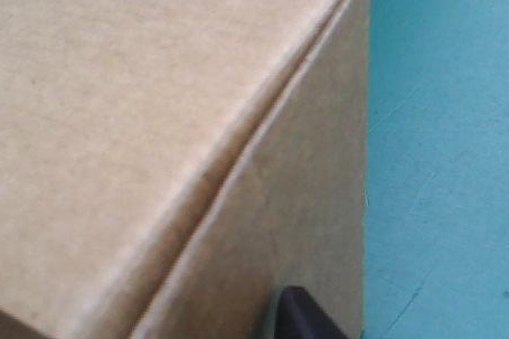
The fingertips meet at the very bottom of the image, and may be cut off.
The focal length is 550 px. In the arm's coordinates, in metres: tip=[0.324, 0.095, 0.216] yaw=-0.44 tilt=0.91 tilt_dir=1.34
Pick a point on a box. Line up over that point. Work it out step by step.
Box: pixel (74, 106)
Spot straight below the gripper: (213, 325)
Error right in the image ≈ -0.013 m
Error up in the image ≈ 0.026 m
Image right, in the arm's axes = (cos(yaw), sin(yaw)) = (cos(-0.44), sin(-0.44)) = (0.905, -0.426)
Image up, in the arm's axes = (-sin(yaw), cos(yaw)) = (0.426, 0.905)
Move = error right · image right + error up · image up = -0.013 · (0.905, -0.426) + 0.026 · (0.426, 0.905) = (-0.001, 0.029) m
Goal = tip + move = (0.324, 0.095) + (-0.001, 0.029) = (0.323, 0.124) m
Length of the move = √((-0.001)² + 0.029²) = 0.029 m
Already lined up (within 0.02 m)? 0.029 ≥ 0.02, so no
